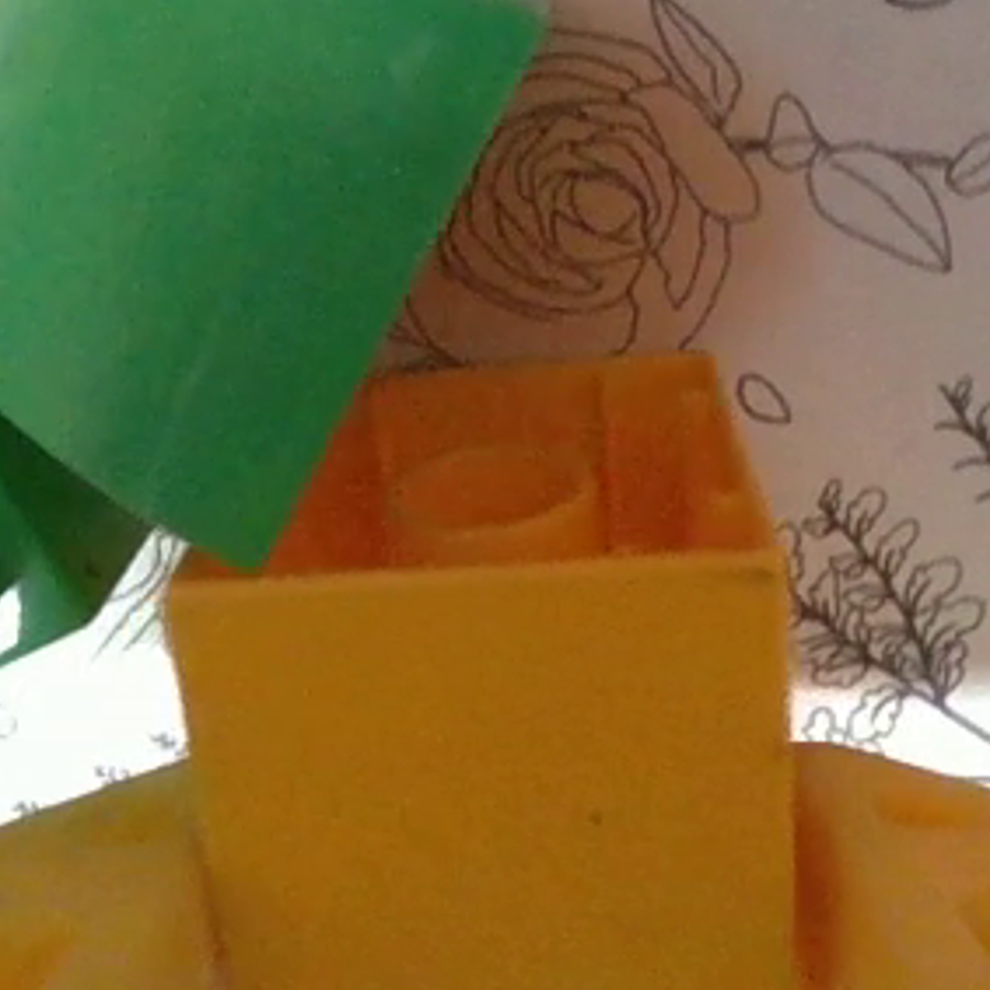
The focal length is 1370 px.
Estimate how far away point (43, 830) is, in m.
0.077
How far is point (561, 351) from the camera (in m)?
0.098
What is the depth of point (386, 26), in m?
0.062
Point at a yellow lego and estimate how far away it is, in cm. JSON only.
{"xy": [505, 921], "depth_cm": 7.3}
